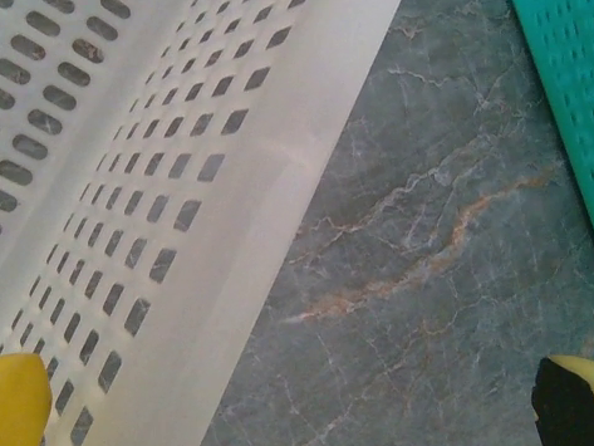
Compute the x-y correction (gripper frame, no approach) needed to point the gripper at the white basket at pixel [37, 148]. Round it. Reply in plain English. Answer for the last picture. It needs 8cm left and 2cm up.
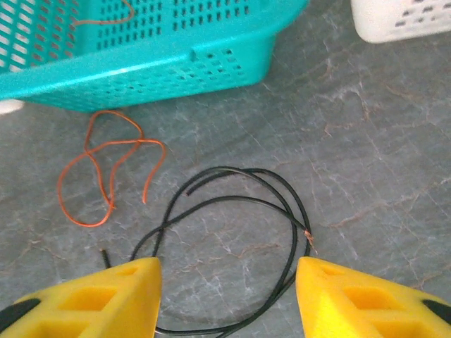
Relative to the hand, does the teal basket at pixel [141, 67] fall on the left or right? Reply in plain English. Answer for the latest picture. Going by the photo, left.
